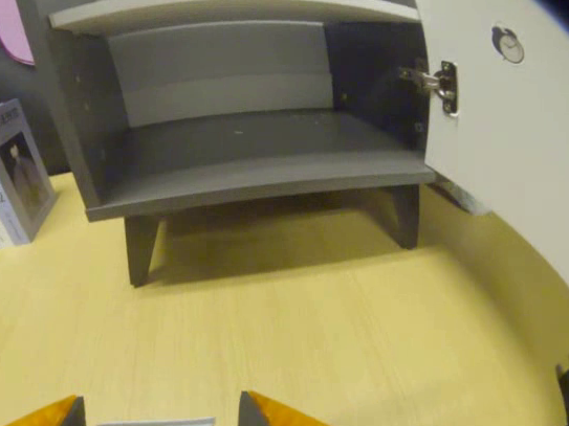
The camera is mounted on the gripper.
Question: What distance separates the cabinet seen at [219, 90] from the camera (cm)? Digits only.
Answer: 53

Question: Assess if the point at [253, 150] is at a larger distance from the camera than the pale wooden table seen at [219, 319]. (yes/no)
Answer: Yes

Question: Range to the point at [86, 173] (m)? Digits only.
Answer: 0.26

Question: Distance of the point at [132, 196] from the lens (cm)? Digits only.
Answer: 30

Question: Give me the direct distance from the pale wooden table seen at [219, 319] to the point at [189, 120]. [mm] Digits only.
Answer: 376

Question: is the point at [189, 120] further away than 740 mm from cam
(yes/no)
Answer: No

